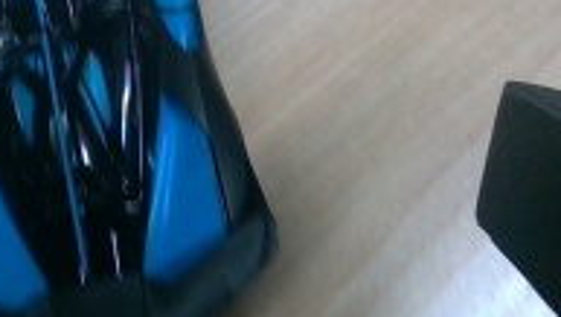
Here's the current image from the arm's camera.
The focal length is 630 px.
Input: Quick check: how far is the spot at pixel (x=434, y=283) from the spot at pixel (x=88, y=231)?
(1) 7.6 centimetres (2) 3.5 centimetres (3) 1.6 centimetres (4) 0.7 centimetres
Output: (1) 7.6 centimetres
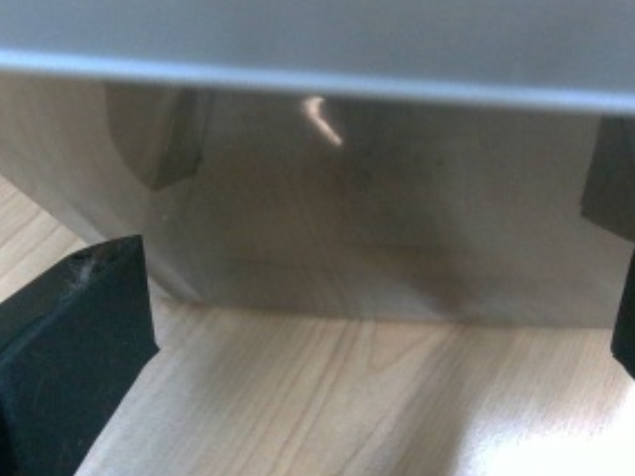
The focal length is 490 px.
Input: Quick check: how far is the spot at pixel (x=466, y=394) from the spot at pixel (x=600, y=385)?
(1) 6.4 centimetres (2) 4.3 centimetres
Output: (2) 4.3 centimetres
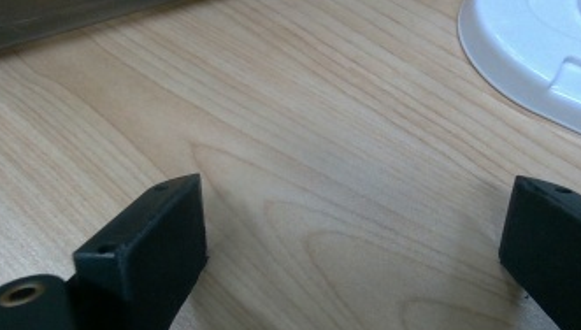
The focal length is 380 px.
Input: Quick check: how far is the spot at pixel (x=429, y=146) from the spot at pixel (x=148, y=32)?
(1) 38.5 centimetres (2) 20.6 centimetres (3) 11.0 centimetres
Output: (3) 11.0 centimetres
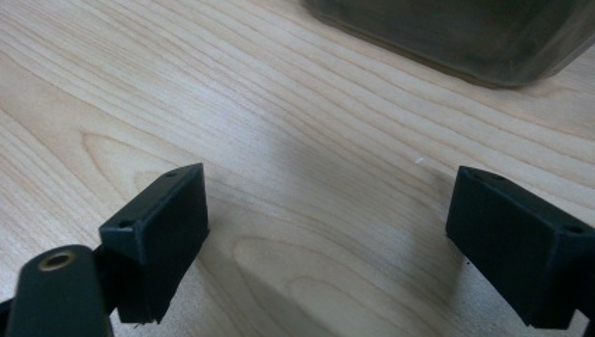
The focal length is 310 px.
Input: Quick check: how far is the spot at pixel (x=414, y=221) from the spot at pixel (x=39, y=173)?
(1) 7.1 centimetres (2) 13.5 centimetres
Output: (2) 13.5 centimetres
